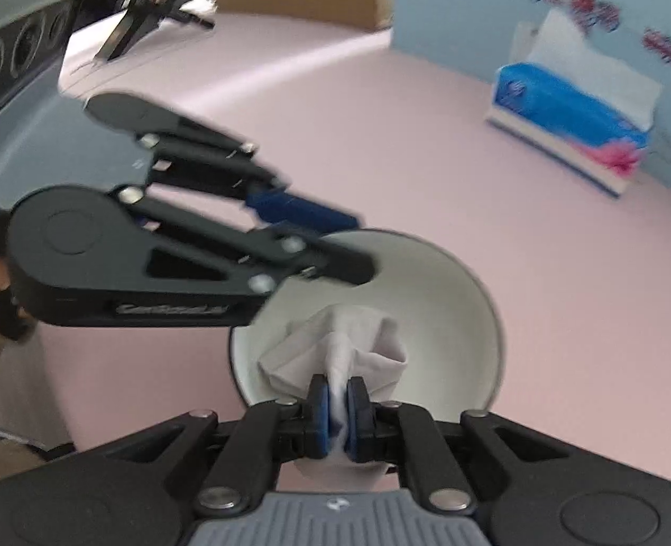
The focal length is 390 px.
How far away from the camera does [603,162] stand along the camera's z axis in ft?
0.93

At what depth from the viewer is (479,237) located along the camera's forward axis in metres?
0.26

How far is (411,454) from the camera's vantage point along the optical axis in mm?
71

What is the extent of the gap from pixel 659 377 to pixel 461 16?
0.45m

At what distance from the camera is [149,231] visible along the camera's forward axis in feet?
0.39

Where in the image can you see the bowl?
(458, 302)

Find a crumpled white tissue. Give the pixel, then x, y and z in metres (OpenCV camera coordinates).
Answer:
(342, 342), at (0.002, 0.025, 0.138)

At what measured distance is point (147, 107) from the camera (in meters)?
0.17

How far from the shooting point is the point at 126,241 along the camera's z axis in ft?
0.35

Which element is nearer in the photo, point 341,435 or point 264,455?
point 264,455

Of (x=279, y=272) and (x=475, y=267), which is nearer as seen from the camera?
(x=279, y=272)

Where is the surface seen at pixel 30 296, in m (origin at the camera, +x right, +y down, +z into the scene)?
(-0.087, 0.006, 0.087)

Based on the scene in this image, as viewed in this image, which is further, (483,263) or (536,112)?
(536,112)

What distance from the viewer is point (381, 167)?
311 mm

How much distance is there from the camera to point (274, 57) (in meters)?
0.48

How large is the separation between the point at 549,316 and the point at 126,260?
229mm

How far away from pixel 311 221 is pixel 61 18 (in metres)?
0.14

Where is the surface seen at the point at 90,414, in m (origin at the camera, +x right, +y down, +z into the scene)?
(-0.142, 0.080, 0.184)

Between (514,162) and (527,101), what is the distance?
64mm
